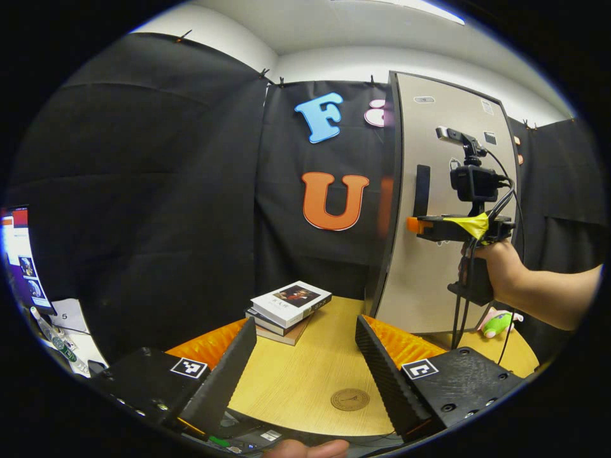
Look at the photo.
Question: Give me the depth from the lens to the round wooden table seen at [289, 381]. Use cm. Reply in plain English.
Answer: Roughly 37.1 cm.

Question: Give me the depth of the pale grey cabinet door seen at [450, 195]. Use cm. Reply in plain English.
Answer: Roughly 37.2 cm.

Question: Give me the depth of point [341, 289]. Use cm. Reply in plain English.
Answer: Roughly 92.0 cm.

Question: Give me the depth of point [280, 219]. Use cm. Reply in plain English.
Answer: Roughly 97.6 cm.

